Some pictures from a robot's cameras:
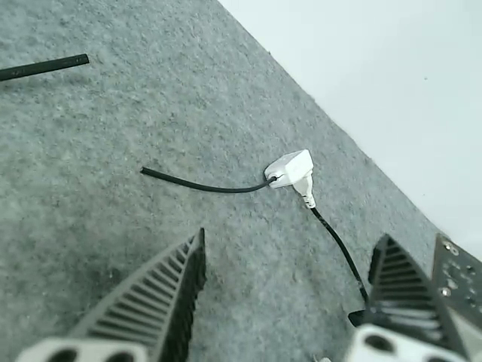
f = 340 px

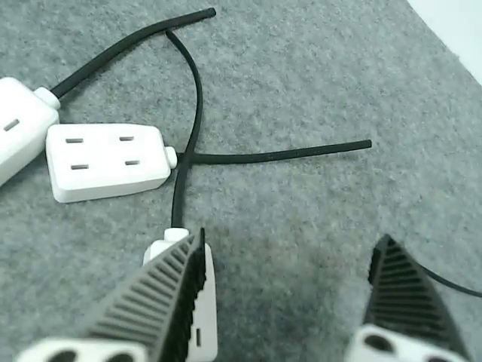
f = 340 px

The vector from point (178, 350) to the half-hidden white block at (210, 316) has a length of 5.9 cm.
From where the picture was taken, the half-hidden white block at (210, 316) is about 14.3 cm away.
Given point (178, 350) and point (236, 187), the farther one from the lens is point (236, 187).
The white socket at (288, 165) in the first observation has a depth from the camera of 30.6 cm.
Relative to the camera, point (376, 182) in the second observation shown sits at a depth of 24.6 cm.
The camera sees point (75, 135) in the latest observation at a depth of 14.3 cm.
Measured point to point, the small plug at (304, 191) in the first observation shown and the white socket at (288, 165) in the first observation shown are 4.7 cm apart.
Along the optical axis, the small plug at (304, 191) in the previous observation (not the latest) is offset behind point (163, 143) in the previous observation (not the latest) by 9.5 cm.
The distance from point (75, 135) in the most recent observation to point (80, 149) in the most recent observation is 0.7 cm.
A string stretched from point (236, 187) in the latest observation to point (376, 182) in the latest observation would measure 11.3 cm.
